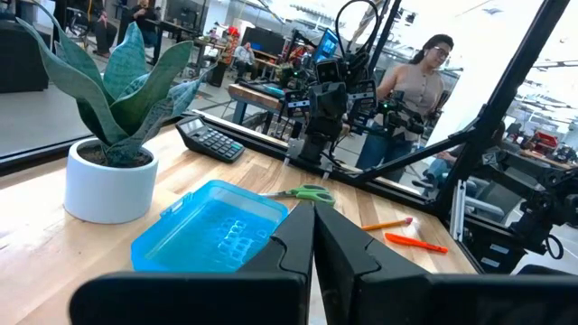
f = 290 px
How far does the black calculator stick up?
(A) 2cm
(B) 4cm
B
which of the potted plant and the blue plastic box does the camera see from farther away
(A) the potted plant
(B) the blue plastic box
B
